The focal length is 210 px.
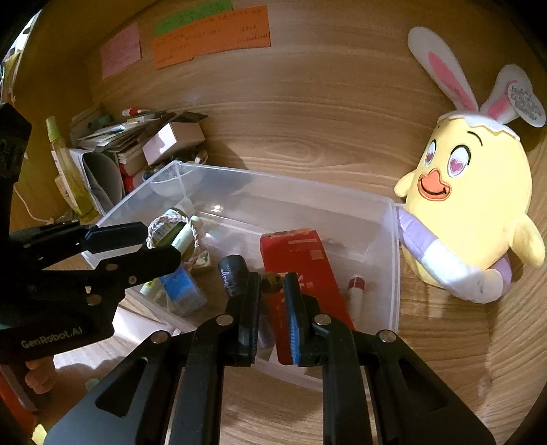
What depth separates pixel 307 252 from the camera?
180mm

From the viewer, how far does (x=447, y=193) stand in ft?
0.403

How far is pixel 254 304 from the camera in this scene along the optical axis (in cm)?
9.1

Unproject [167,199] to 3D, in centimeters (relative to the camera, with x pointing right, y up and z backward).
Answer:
(-13.0, 3.5, -24.4)

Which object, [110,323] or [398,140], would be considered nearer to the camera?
[110,323]

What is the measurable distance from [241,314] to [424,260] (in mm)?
134

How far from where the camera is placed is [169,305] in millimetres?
164

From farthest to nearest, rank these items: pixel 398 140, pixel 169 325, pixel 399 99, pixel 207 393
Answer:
pixel 398 140 → pixel 399 99 → pixel 169 325 → pixel 207 393

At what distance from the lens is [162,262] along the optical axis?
0.116 m

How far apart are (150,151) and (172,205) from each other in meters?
0.099

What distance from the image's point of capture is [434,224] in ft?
0.434

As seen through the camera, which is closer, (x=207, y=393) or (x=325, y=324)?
(x=207, y=393)

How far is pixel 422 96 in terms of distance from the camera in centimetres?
16.6

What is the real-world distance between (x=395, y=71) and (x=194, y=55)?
274 millimetres

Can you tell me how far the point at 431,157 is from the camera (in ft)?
0.479

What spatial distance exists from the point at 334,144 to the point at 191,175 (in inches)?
7.43

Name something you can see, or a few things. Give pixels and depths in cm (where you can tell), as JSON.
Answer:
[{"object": "blue Max box", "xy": [181, 288], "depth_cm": 16.2}, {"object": "red carton", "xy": [297, 259], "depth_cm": 17.5}, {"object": "yellow bunny-eared plush", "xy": [471, 212]}, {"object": "small brown bead", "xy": [272, 278], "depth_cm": 12.6}, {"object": "clear plastic bin", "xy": [393, 246]}]

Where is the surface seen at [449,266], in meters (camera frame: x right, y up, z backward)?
(0.129, -0.028, -0.109)
